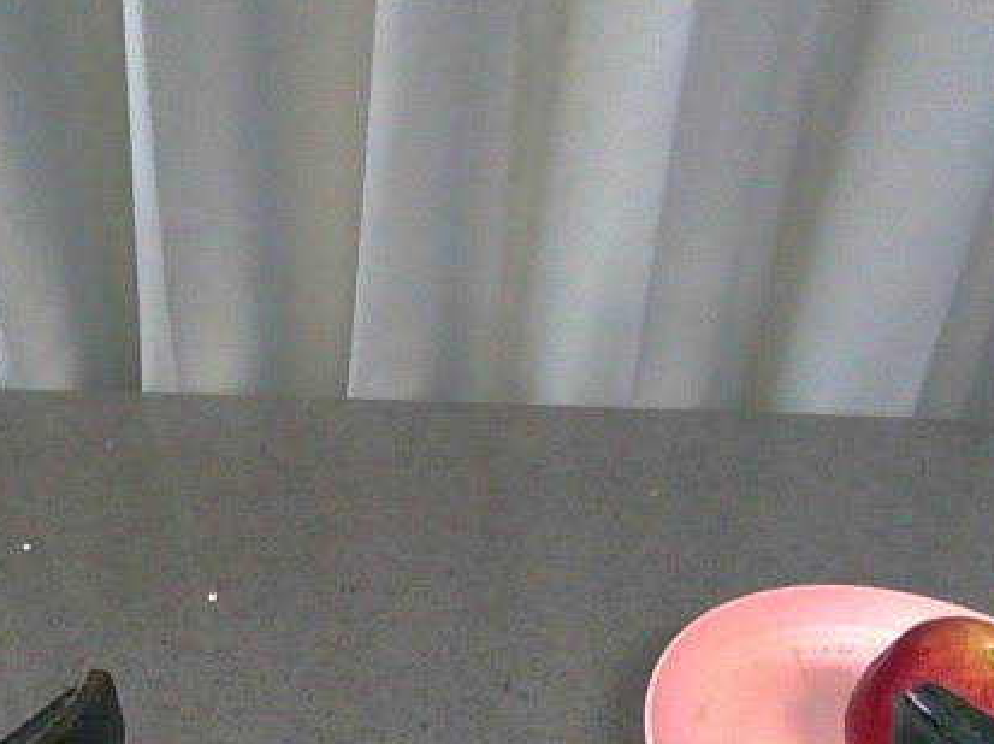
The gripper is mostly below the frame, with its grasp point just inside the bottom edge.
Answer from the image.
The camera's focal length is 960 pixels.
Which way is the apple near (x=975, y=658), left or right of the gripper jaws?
right
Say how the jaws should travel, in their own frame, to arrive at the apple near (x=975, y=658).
right: 8.0 inches, down: 6.2 inches and forward: 8.1 inches
